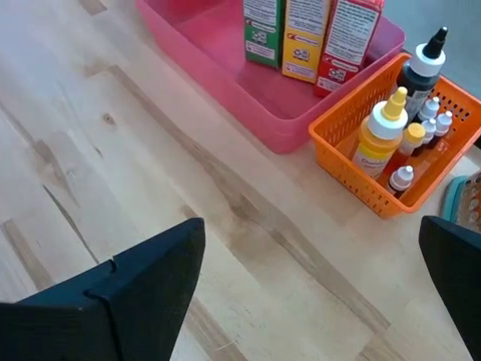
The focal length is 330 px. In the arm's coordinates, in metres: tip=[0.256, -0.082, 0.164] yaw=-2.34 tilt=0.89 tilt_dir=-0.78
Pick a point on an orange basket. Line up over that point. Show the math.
Orange basket: at (335, 126)
Spot straight below the gripper: (298, 313)
Error right in the picture ≈ 0.036 m
Error up in the picture ≈ 0.164 m
Picture right, in the arm's axes = (cos(yaw), sin(yaw)) = (cos(-2.34), sin(-2.34)) = (-0.696, -0.718)
Picture up, in the arm's axes = (-sin(yaw), cos(yaw)) = (0.718, -0.696)
Move = error right × picture right + error up × picture up = 0.036 × (-0.696, -0.718) + 0.164 × (0.718, -0.696) = (0.093, -0.140) m
Goal = tip + move = (0.256, -0.082) + (0.093, -0.140) = (0.349, -0.222) m
Length of the move = √(0.093² + (-0.140)²) = 0.168 m
Lined up to begin with (within 0.02 m)? 0.168 ≥ 0.02, so no
